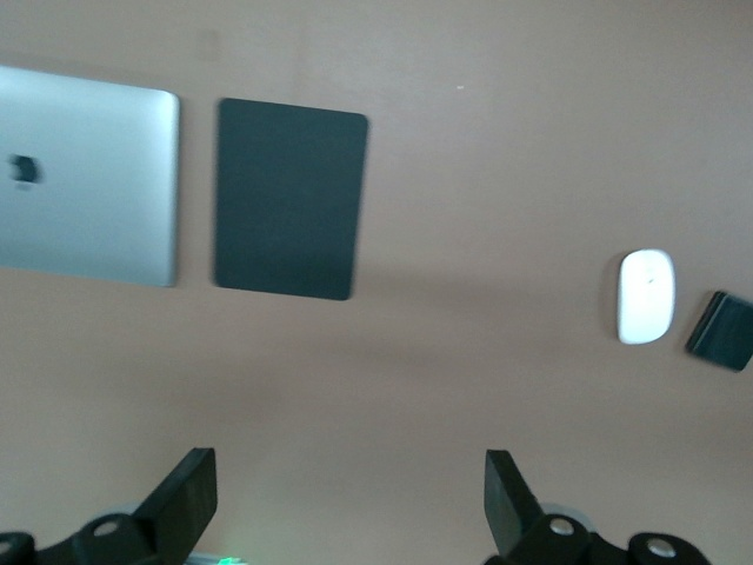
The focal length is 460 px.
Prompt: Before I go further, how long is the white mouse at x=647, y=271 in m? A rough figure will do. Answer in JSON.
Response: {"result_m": 0.11}

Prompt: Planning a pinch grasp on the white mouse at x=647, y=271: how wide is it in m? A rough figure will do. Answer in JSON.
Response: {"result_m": 0.07}

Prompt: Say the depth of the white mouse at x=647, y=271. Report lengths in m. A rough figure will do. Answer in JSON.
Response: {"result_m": 0.52}

